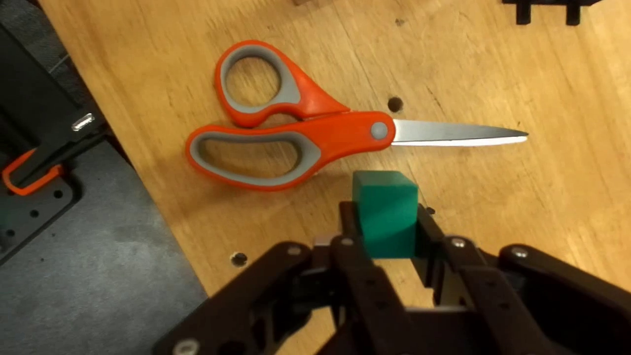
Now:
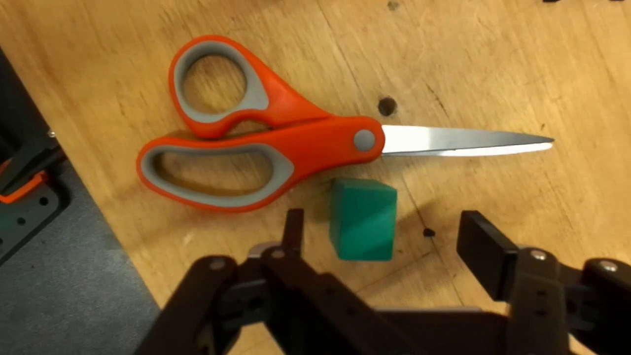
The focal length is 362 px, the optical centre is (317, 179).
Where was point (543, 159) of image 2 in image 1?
[519, 150]
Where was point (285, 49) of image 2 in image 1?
[312, 54]
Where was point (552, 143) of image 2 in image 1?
[526, 136]
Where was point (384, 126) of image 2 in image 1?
[395, 120]
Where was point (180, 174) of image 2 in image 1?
[220, 158]
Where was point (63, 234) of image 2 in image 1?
[75, 227]
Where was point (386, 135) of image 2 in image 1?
[396, 127]
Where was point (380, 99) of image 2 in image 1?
[390, 98]
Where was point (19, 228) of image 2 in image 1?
[32, 220]
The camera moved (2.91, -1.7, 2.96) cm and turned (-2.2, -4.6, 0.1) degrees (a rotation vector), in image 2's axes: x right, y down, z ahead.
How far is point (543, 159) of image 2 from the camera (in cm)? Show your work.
Same point in image 1: (519, 150)
Lens distortion: small
Corrected for the turn = (519, 150) rotated by (2.2, 4.6, -0.1) degrees = (560, 134)
Parallax in y = 134 - 159 = -25 px
Pixels from centre = 134 - 179 = -45 px
Depth = (focal length * move down - pixels from centre * move ahead) / parallax = (362 * (-1.7) - (-45) * 2.96) / (-25) = (-615.4 - (-133.2)) / (-25) = -482.2 / (-25) = 19.3 cm
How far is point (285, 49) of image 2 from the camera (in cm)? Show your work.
Same point in image 1: (312, 54)
Lens distortion: small
Corrected for the turn = (312, 54) rotated by (2.2, 4.6, -0.1) degrees = (341, 38)
Parallax in x = 341 - 285 = 56 px
Pixels from centre = 341 - 317 = 24 px
Depth = (focal length * move right - pixels from centre * move ahead) / parallax = (362 * 2.91 - 24 * 2.96) / 56 = (1053.42 - 71.04) / 56 = 982.38 / 56 = 17.5 cm
